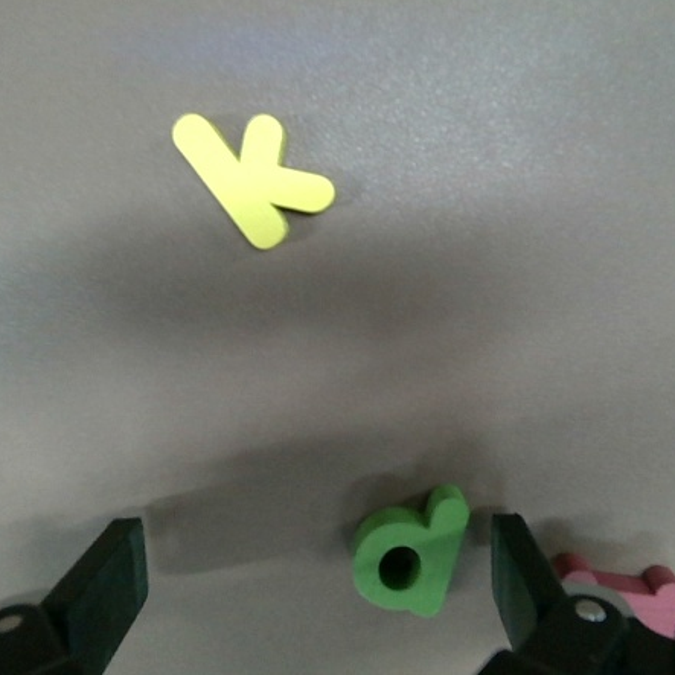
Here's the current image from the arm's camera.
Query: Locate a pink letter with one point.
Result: (622, 591)
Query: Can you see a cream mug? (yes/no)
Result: No.
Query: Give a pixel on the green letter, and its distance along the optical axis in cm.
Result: (412, 555), 14.8 cm
